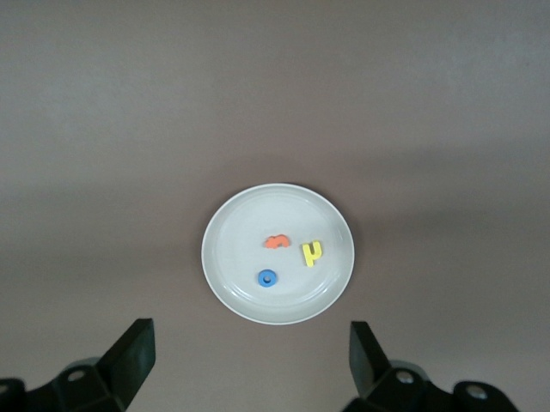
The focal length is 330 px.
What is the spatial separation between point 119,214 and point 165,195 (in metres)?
0.070

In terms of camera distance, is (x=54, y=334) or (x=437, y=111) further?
(x=54, y=334)

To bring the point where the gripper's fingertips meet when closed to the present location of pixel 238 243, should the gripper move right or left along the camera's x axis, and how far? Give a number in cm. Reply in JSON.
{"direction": "left", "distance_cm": 4.1}

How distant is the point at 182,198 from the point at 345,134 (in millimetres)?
225

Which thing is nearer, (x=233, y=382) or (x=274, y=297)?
(x=274, y=297)

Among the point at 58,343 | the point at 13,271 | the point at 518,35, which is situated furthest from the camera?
the point at 58,343

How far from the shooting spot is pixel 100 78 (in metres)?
0.401

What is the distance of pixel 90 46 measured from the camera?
0.392 meters

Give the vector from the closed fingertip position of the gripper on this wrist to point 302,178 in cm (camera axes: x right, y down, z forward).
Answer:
(4.4, -9.6, 26.5)

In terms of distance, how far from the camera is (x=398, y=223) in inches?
17.40

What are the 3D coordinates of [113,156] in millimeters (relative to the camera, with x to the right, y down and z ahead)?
(-211, -65, 425)

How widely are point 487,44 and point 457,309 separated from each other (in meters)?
0.349

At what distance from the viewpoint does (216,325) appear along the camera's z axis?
488mm

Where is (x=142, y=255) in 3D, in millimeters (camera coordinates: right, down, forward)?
(-188, 67, 461)

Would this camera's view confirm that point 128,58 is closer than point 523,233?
Yes

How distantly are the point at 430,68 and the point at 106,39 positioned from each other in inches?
15.19

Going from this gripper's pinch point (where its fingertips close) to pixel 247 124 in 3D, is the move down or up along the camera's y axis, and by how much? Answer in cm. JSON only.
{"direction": "up", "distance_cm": 16.2}

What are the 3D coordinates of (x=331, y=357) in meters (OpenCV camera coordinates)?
(0.081, 0.226, 0.497)

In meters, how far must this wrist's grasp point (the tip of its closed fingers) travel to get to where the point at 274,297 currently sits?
0.312

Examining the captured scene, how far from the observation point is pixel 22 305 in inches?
19.11

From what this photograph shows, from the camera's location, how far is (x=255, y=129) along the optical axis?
16.29 inches

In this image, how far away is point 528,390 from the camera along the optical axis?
19.81 inches

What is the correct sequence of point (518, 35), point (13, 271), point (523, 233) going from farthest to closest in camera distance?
point (13, 271) > point (523, 233) > point (518, 35)

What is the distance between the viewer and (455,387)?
99mm

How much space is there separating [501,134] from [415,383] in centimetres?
41.6

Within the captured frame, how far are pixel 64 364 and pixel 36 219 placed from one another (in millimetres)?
236

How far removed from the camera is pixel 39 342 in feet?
1.644
